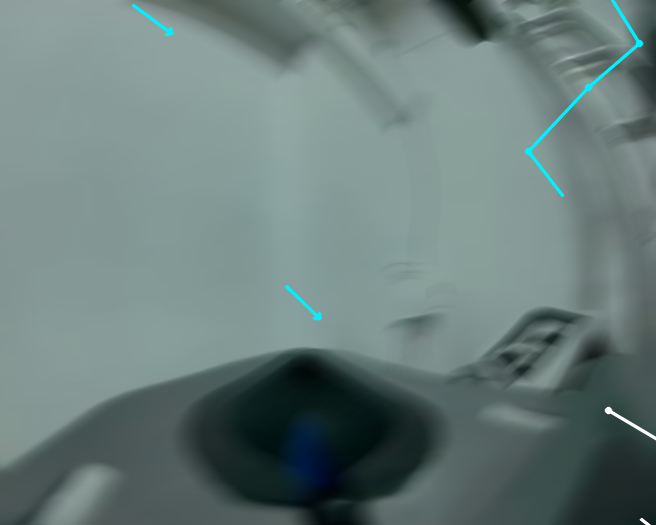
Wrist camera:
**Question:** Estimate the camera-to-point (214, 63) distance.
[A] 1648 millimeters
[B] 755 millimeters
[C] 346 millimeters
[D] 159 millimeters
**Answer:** C

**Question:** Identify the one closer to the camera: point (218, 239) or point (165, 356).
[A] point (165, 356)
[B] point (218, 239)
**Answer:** A

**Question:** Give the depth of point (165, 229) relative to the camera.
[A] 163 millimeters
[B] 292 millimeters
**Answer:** B

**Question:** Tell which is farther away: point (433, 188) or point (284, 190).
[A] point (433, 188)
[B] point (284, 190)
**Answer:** A

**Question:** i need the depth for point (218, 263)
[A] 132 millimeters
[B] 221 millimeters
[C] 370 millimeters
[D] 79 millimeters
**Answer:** C

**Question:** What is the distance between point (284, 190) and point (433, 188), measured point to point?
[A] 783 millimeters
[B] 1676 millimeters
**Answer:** A

